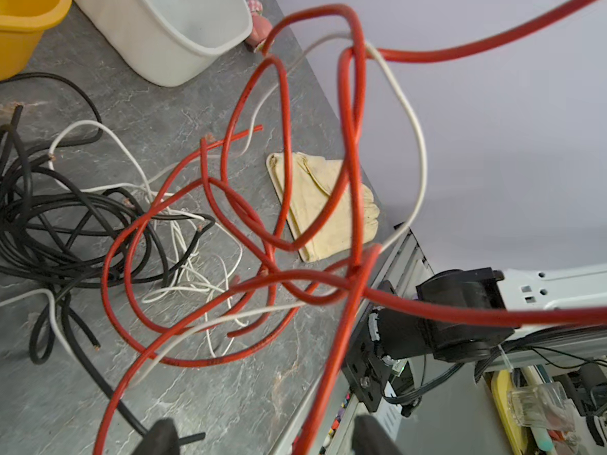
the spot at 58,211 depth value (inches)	8
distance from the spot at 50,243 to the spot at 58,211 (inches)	1
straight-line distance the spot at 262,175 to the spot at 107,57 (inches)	7
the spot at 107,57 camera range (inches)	11
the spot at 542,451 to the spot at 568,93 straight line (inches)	25
